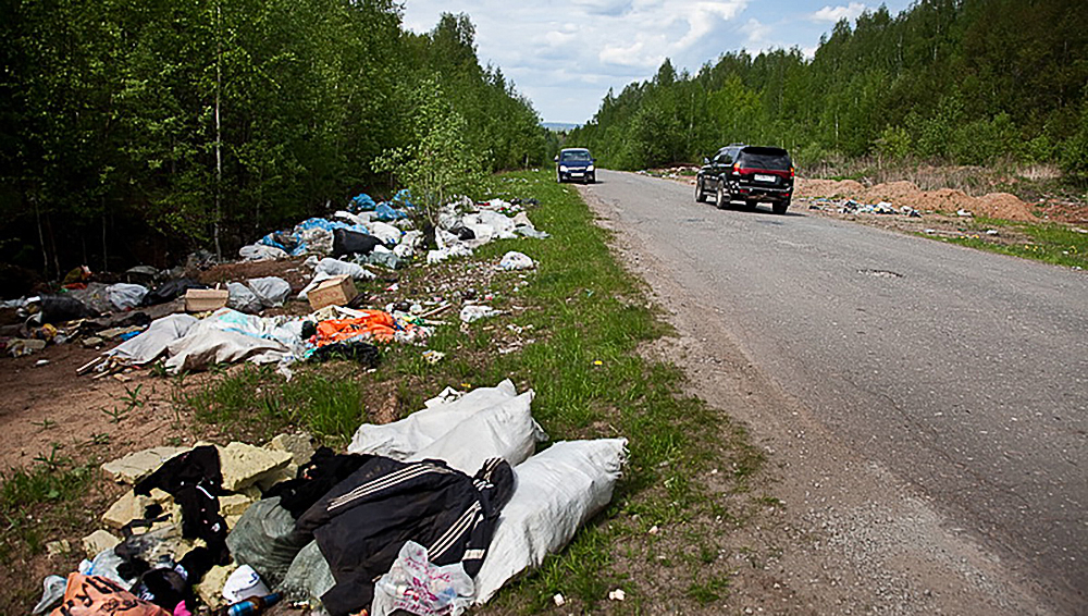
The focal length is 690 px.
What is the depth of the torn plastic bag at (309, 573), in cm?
331.4
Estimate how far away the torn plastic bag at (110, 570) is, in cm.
346.5
